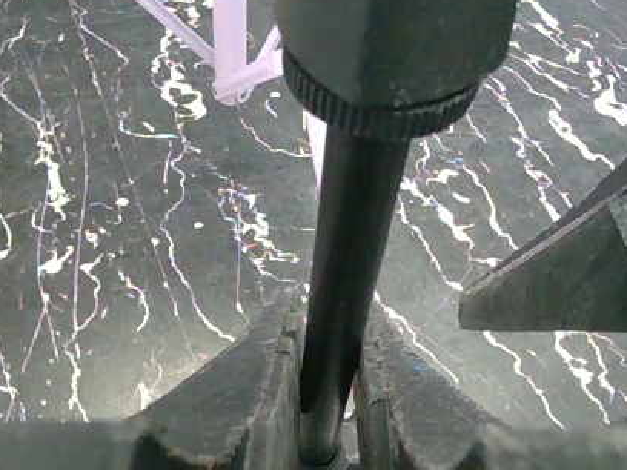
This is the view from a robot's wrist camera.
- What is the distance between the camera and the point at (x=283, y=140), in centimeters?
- about 44.2 cm
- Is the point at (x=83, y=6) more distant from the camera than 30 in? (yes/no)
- no
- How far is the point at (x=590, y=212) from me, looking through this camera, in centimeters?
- about 18.6 cm
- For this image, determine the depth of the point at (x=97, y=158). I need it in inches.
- about 16.5 in
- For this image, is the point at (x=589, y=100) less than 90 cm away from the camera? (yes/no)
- yes
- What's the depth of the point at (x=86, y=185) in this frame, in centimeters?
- about 40.6 cm
